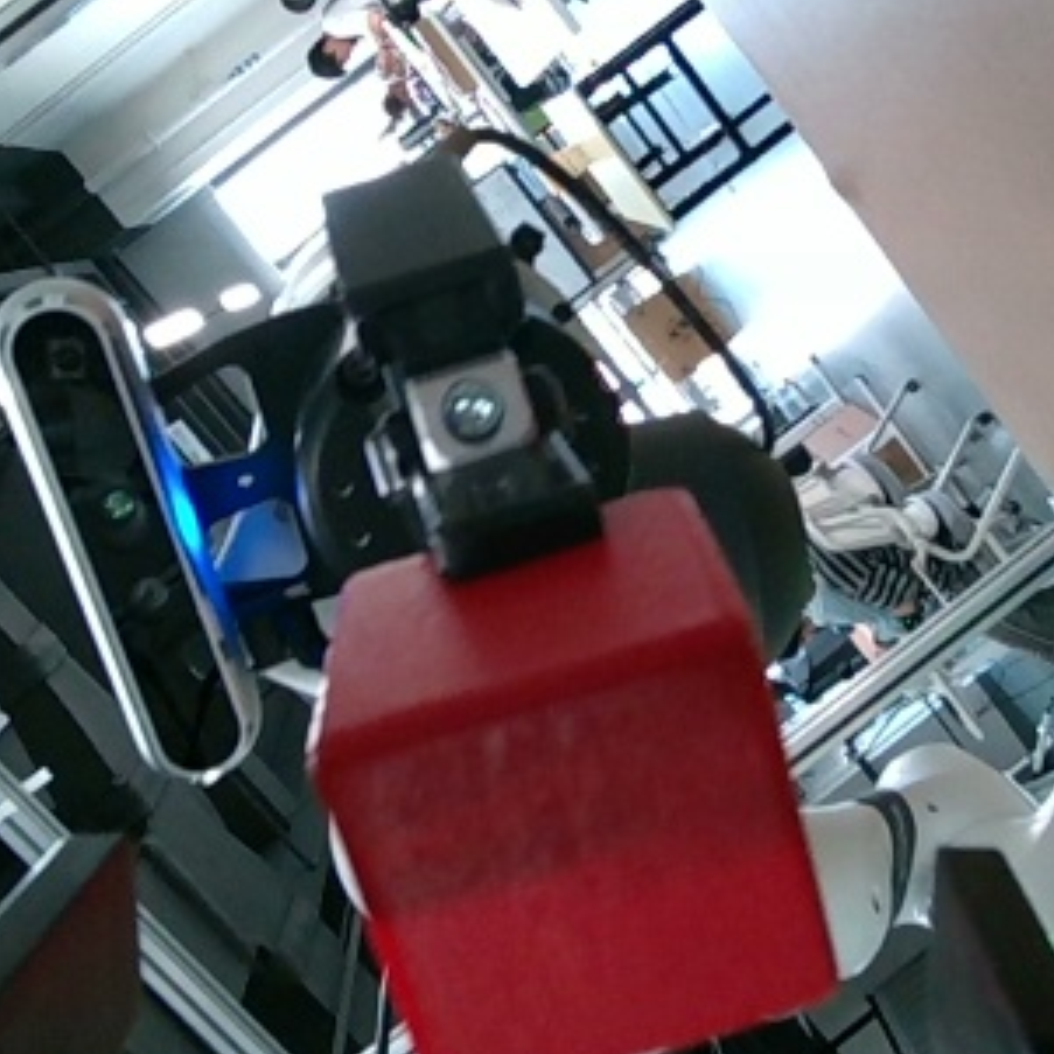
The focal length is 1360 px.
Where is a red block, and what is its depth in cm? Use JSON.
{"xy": [548, 761], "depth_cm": 19.6}
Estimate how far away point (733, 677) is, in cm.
19.6
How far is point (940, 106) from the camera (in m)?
1.07
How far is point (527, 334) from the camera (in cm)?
27.4
